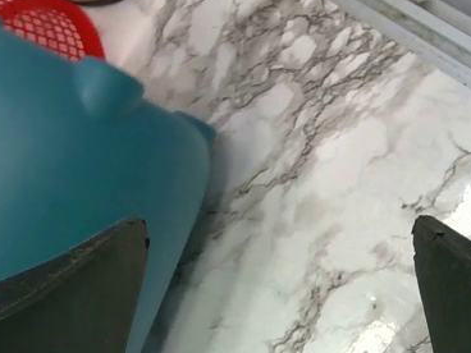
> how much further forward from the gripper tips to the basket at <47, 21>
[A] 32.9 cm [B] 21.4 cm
[A]
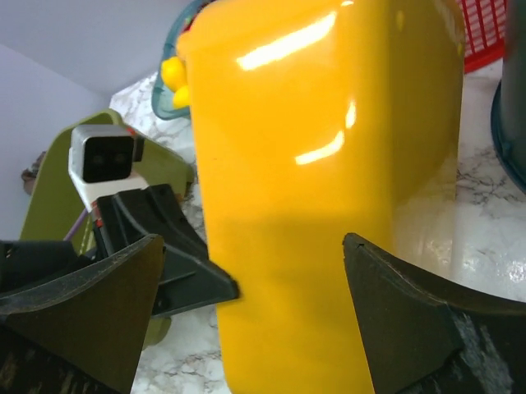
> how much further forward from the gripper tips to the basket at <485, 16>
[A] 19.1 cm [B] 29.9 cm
[B]
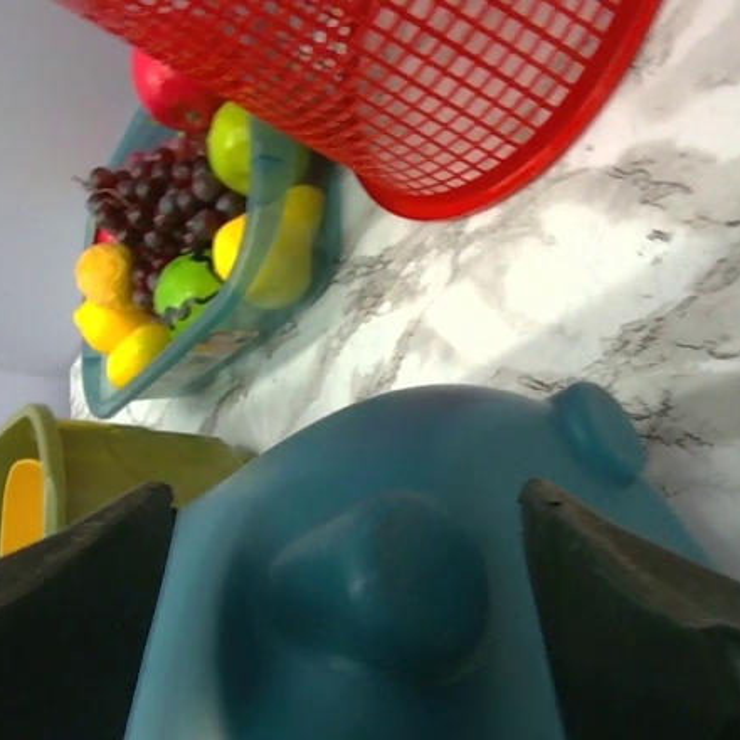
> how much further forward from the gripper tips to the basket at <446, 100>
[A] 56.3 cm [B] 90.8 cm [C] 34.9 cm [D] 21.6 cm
[D]
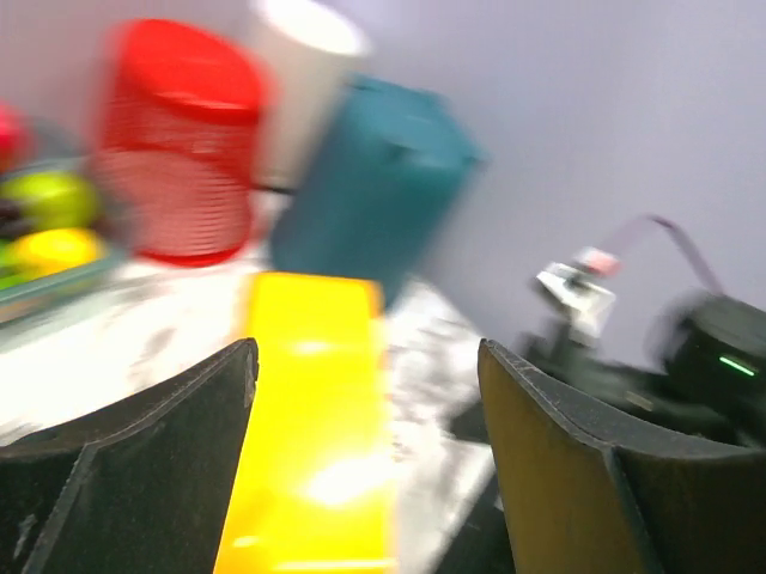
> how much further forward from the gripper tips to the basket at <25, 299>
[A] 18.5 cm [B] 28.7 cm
[A]
